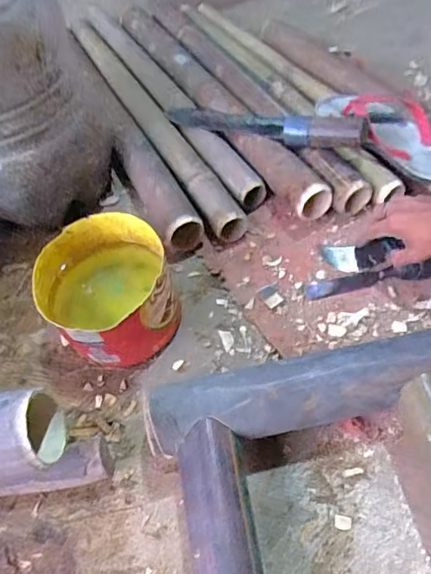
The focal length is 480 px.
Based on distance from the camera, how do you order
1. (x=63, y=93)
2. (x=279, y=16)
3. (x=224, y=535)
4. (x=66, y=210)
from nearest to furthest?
(x=224, y=535)
(x=63, y=93)
(x=66, y=210)
(x=279, y=16)

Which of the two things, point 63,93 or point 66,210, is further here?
point 66,210

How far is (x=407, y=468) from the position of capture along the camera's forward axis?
0.46 meters

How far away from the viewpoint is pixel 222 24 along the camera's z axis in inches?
38.55

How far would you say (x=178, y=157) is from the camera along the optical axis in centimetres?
72.3

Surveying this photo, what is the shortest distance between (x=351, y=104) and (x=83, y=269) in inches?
16.73

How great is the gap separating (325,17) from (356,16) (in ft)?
0.19

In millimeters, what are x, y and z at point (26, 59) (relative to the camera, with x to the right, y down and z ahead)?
(-198, -235, 554)

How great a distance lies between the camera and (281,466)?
1.574 ft

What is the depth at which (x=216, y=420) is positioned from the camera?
43.9 centimetres

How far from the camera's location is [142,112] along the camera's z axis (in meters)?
0.81

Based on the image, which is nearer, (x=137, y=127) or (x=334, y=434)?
(x=334, y=434)

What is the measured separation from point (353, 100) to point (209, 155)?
0.21 m

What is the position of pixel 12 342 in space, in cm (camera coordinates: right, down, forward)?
(-25.5, 7.3, 61.7)

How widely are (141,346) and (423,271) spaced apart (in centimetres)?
35.0

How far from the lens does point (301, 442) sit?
1.608 feet

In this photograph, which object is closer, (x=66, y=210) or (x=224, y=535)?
(x=224, y=535)

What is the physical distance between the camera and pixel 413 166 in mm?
628

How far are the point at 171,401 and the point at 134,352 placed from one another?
121 mm

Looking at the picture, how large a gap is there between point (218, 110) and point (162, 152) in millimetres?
106

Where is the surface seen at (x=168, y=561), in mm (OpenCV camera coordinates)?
(-46, 266, 438)

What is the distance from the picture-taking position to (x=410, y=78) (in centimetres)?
80.6

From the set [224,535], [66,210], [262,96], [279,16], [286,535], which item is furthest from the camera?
[279,16]
